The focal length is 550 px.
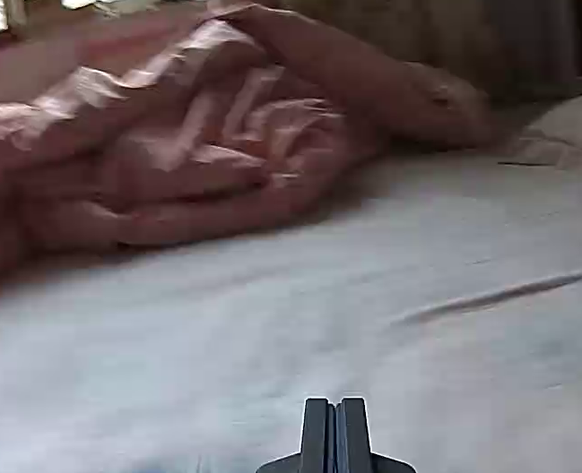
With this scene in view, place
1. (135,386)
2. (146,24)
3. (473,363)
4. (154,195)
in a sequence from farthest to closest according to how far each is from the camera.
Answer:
(146,24), (154,195), (135,386), (473,363)

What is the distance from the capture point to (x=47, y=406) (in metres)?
0.35

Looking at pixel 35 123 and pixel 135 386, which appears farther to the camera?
pixel 35 123

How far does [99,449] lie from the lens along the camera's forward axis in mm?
296

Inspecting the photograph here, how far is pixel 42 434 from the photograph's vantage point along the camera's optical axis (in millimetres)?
316

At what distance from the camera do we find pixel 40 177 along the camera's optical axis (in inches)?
25.93

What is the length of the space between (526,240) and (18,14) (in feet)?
3.98

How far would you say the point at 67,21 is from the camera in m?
1.13

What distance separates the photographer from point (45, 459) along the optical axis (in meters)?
0.29

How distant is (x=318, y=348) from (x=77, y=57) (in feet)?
3.40

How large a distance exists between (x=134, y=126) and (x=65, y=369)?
383 mm

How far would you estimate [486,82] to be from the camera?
1101 mm

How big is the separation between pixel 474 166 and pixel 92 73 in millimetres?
555

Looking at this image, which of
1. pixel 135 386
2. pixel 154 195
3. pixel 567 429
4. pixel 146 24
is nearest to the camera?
pixel 567 429

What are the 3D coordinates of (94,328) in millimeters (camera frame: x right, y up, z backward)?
(-173, -78, -456)

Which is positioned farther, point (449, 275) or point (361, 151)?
point (361, 151)

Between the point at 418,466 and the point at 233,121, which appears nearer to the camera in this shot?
the point at 418,466

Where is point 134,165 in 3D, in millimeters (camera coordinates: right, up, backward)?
(-190, 87, -647)

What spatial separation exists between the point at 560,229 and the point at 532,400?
0.882ft

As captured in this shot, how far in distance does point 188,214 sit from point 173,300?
158 mm

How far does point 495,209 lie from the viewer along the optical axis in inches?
22.14

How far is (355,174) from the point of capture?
0.78m

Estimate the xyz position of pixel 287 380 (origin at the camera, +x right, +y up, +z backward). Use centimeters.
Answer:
(-0.3, -9.1, -34.2)
